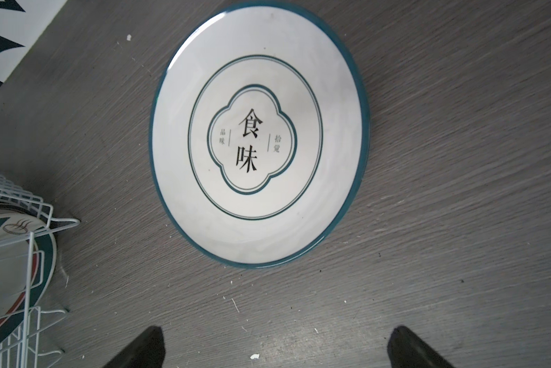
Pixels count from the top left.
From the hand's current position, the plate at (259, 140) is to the left.
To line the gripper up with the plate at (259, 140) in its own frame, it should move 2.2 centimeters left and 3.9 centimeters up.
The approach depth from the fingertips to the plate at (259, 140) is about 15.4 centimeters.
